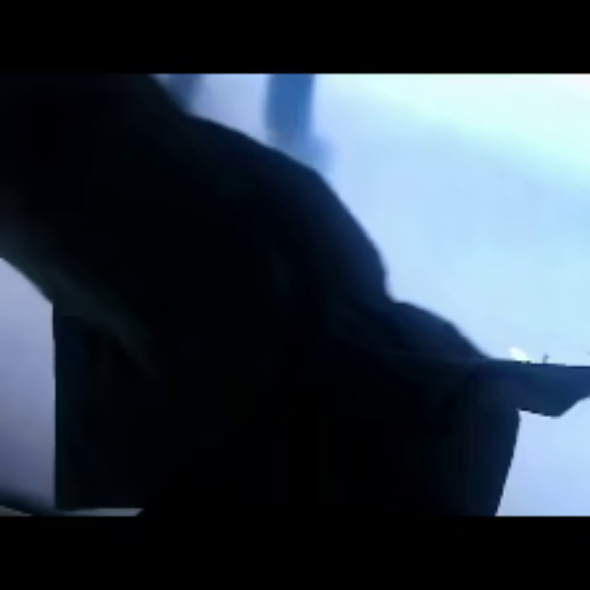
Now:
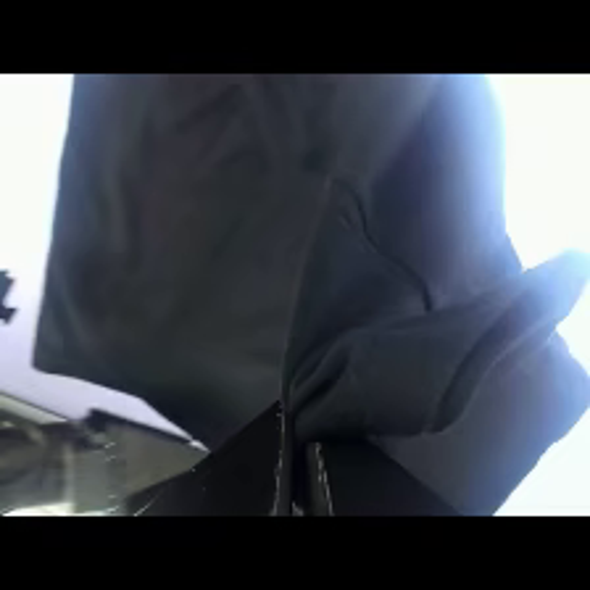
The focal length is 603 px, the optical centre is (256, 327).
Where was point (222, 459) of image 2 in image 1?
on the gripper
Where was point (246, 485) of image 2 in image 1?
on the gripper
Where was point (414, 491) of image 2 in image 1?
on the gripper
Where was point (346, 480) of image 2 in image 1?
on the gripper
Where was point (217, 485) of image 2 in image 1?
on the gripper
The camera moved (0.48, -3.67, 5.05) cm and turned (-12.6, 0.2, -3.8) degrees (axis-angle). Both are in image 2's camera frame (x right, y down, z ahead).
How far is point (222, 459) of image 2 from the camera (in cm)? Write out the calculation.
Same point in image 1: it moves with the camera, so can't triangulate
Estimated depth ≈ 12.2 cm
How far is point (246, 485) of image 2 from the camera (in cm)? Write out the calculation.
Same point in image 1: it moves with the camera, so can't triangulate
Estimated depth ≈ 11.0 cm
